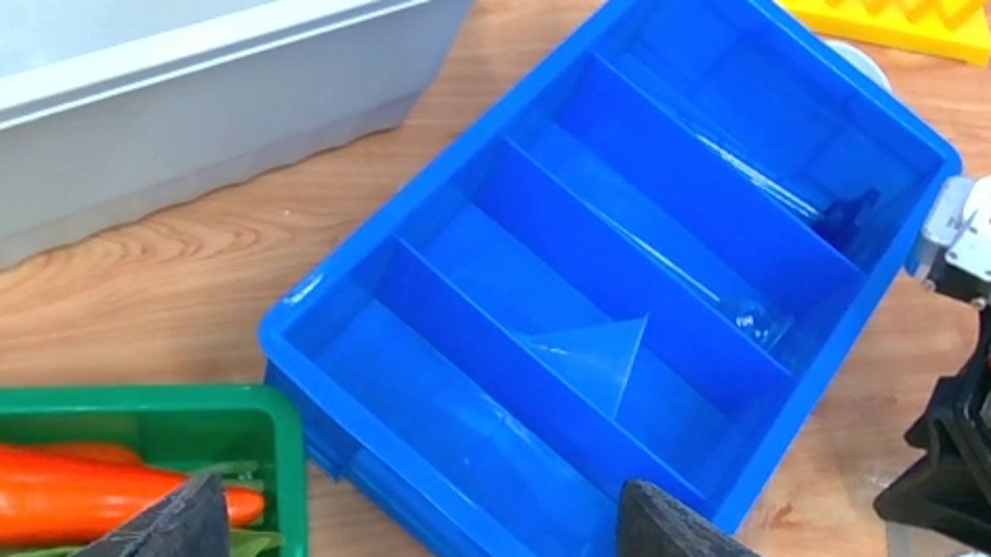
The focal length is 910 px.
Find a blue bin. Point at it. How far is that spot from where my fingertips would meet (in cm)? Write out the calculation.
Where the fingertips would meet: at (419, 493), depth ≈ 14.9 cm
Blue bin: at (571, 331), depth ≈ 47.9 cm
Ahead = object depth - fingertip depth = 47.9 - 14.9 = 33.0 cm
Right of the fingertips ≈ 7.6 cm
Down from the fingertips ≈ -4.7 cm
Distance = √(ahead² + right² + down²) = √(33.0² + 7.6² + (-4.7)²) = 34.2 cm
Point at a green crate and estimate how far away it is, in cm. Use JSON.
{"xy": [192, 425], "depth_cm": 37.1}
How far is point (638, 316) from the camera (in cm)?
47.1
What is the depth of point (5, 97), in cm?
29.3
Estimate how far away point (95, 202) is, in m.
0.400
